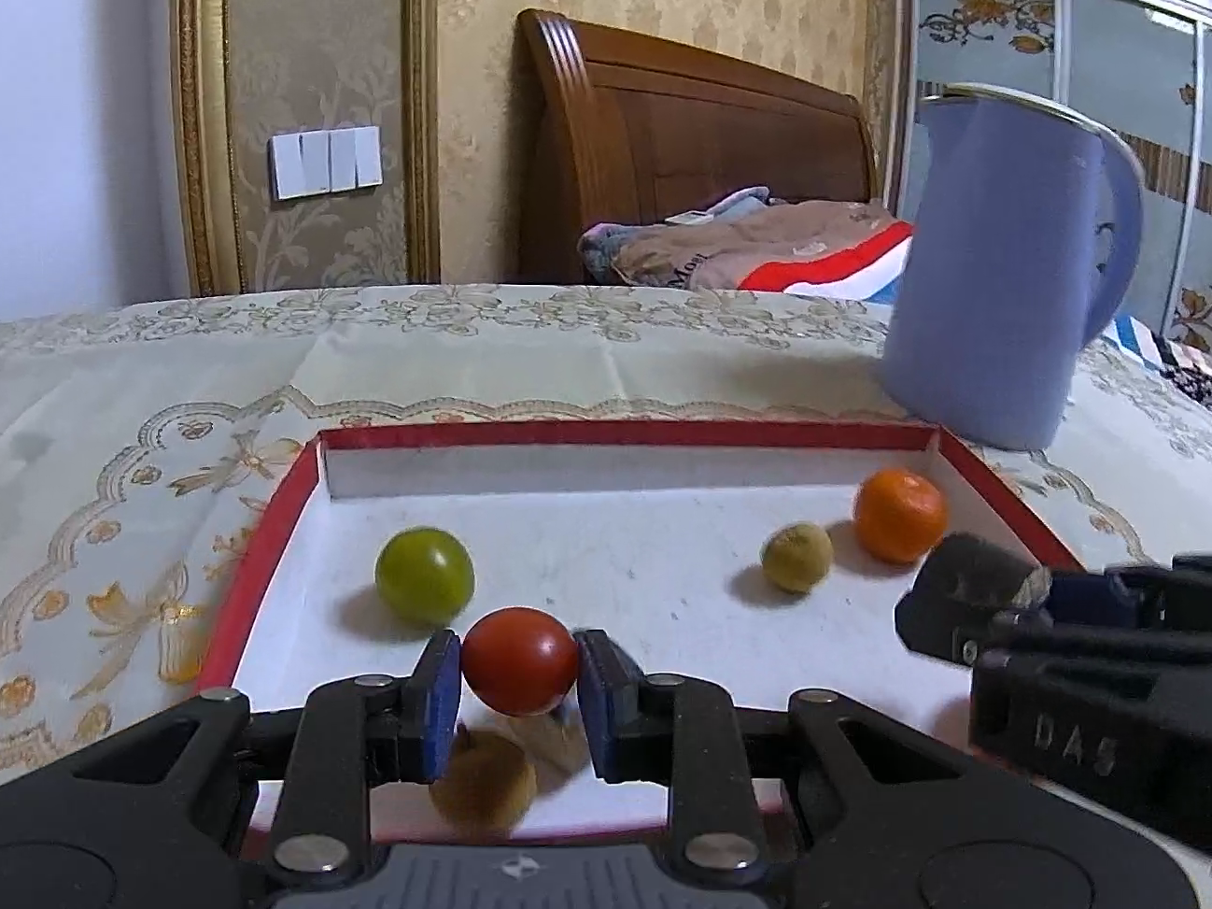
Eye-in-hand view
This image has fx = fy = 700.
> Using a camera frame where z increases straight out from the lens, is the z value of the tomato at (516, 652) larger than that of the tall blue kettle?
no
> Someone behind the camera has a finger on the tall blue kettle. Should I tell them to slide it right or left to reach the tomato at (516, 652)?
left
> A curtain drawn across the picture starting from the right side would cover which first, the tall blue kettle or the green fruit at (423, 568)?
the tall blue kettle
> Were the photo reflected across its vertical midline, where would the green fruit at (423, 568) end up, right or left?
right
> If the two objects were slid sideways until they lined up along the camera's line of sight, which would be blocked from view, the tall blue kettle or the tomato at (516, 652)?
the tall blue kettle
